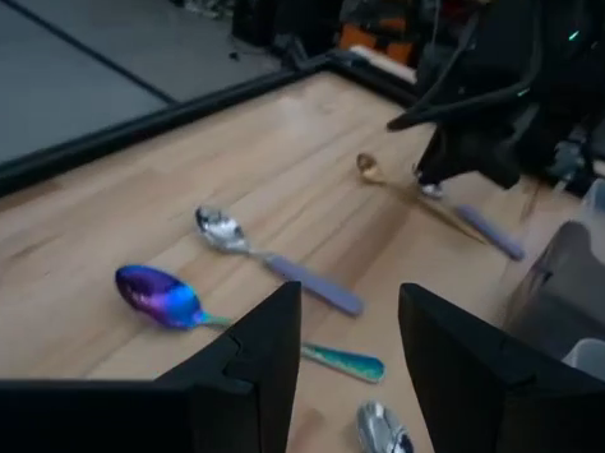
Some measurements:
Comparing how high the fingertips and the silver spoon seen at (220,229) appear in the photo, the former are lower.
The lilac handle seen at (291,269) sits 24.9cm from the gripper's fingertips.
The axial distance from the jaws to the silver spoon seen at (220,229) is 23.8cm.
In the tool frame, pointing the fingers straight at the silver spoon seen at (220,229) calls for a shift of 9.5cm to the left and 6.2cm down.
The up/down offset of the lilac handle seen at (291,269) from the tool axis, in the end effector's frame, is 9.5cm down.
